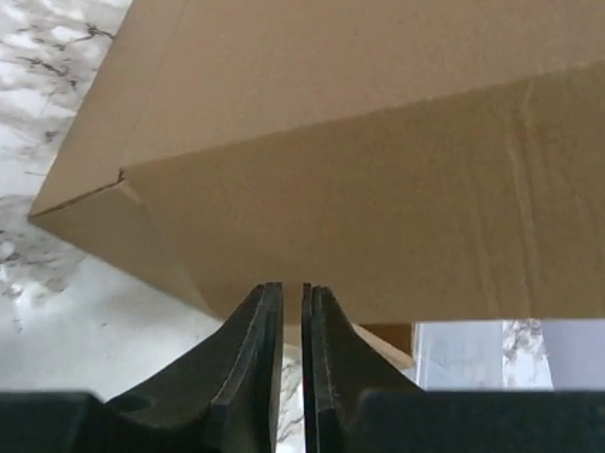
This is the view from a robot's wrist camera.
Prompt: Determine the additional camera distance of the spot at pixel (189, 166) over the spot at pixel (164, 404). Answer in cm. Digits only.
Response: 7.3

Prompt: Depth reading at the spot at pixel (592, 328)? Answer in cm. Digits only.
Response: 64.9

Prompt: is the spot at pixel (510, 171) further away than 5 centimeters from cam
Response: Yes.

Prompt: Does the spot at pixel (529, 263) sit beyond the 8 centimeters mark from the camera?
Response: Yes.

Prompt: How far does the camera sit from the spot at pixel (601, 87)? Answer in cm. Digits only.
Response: 10.1

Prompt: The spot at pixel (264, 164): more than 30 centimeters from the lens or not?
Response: No.

